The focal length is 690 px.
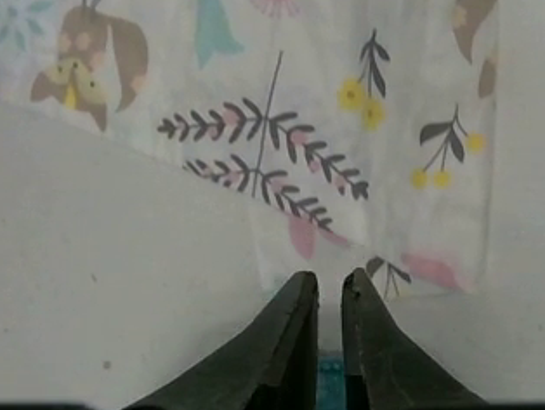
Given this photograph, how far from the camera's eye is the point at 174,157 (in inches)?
13.27

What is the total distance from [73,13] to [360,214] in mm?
175

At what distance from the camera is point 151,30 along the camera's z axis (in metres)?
0.332

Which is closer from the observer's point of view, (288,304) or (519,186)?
(288,304)

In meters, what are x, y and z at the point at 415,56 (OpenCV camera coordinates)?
(0.059, -0.061, 0.278)

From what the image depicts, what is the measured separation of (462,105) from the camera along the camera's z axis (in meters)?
0.273

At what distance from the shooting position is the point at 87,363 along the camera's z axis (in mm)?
384

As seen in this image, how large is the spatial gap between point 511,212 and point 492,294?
36 mm

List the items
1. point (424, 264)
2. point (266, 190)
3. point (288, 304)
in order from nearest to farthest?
point (288, 304)
point (424, 264)
point (266, 190)

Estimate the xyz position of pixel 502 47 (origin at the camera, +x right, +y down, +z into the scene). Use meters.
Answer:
(0.091, -0.062, 0.263)

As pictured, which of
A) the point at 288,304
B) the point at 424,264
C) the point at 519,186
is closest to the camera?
the point at 288,304

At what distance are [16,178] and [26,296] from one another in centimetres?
6.6

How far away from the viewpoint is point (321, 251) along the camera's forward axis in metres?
0.310

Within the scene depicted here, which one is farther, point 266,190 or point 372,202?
point 266,190

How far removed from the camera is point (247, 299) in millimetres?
332

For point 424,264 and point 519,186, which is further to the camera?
point 424,264

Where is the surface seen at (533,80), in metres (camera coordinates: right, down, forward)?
(0.102, -0.049, 0.259)

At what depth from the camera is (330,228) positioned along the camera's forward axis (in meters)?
0.306

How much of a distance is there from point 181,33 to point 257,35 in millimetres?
40

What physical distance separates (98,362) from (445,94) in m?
0.233

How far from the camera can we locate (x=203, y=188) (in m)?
0.333

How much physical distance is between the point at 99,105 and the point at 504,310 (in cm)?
21.7

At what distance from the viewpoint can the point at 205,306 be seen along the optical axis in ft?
1.126
